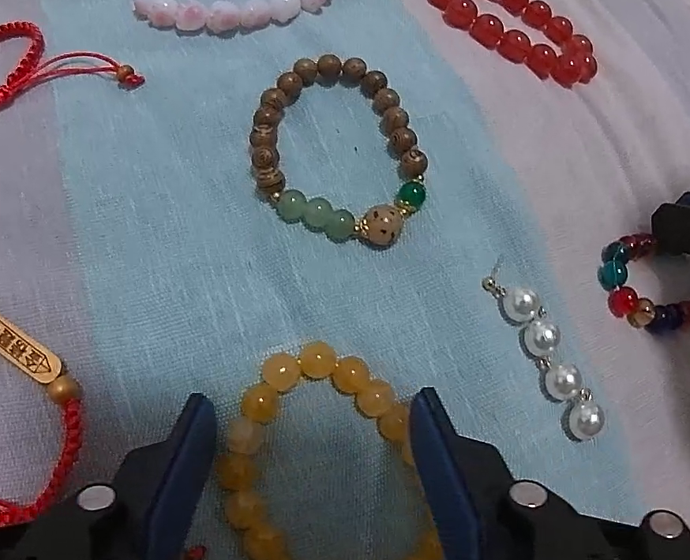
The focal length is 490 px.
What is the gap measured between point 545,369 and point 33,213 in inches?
6.28

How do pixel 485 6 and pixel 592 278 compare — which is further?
pixel 485 6

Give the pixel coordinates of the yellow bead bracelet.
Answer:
[328,474]

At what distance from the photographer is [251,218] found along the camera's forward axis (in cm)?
13.4

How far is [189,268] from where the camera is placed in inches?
4.94

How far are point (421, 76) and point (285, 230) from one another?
0.274ft

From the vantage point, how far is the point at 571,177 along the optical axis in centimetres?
16.7

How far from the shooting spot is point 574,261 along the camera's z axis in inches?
6.05

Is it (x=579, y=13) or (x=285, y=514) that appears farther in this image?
(x=579, y=13)

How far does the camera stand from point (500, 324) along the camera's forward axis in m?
0.140

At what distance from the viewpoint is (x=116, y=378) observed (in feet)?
0.365

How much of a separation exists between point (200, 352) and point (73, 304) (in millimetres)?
38

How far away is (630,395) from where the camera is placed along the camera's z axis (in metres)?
0.141

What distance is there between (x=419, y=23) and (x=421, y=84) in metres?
0.038

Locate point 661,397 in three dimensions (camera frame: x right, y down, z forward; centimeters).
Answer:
(11.4, 4.1, 14.3)

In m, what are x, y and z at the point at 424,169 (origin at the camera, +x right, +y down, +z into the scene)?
(0.025, -0.034, 0.145)

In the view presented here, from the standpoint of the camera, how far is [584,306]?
14.8cm

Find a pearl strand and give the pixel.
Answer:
[548,356]

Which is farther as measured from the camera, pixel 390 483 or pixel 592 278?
pixel 592 278
